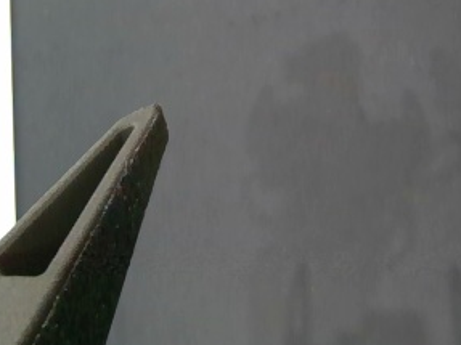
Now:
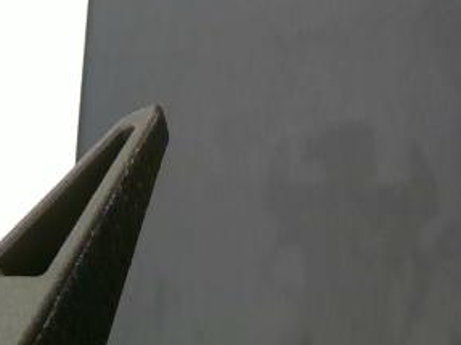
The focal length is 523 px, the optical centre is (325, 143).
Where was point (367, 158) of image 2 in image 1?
[335, 160]
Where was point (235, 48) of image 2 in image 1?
[182, 37]
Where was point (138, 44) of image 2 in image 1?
[72, 35]
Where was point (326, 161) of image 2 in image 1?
[290, 166]
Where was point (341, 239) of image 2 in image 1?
[310, 254]
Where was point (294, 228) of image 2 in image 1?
[259, 244]
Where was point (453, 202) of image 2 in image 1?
[431, 208]
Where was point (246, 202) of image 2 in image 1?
[205, 217]
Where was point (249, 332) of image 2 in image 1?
out of view
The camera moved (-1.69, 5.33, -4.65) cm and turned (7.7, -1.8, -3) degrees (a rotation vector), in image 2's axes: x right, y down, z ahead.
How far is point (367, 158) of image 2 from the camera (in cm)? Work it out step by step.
In image 1: (335, 160)
Lens distortion: small
With the camera's turn undone = (335, 160) rotated by (-7.7, 1.8, 3) degrees = (349, 232)
Shift in y = 232 − 158 = 74 px
Pixels from centre = 232 − 143 = 89 px
Depth = (focal length × move down − pixels from centre × move ahead) ÷ shift = (523 × 5.33 − 89 × (-4.65)) ÷ 74 = (2787.59 − (-413.85)) ÷ 74 = 3201.44 ÷ 74 = 43.3 cm
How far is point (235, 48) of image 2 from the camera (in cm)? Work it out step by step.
In image 1: (182, 37)
Lens distortion: small
With the camera's turn undone = (182, 37) rotated by (-7.7, 1.8, 3) degrees = (206, 102)
Shift in y = 102 − 48 = 54 px
Pixels from centre = 102 − 143 = -41 px
Depth = (focal length × move down − pixels from centre × move ahead) ÷ shift = (523 × 5.33 − (-41) × (-4.65)) ÷ 54 = (2787.59 − 190.65) ÷ 54 = 2596.94 ÷ 54 = 48.1 cm
